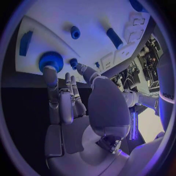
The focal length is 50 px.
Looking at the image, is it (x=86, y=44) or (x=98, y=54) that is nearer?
(x=86, y=44)

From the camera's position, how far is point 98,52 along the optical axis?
0.13m

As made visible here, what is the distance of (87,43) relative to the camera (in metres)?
0.09

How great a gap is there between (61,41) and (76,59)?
0.206 ft

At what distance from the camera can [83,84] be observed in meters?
0.41

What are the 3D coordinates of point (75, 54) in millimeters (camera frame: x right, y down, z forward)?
(-28, -67, 110)

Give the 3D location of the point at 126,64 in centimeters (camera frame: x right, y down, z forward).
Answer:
(39.7, -18.3, 37.3)

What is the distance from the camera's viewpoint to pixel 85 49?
0.11 m

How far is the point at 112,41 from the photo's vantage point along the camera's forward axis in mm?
71

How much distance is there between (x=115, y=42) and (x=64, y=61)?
4.79 inches

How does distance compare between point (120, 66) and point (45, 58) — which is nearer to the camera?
point (45, 58)

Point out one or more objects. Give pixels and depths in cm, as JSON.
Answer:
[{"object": "blue gear", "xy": [51, 60], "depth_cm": 8.2}]

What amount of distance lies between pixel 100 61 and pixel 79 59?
9.9 cm

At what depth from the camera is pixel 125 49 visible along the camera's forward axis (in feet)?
0.48

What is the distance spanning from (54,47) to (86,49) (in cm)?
7.3

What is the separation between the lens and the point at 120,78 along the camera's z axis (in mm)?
1271

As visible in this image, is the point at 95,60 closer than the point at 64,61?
No

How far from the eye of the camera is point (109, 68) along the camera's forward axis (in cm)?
27.7
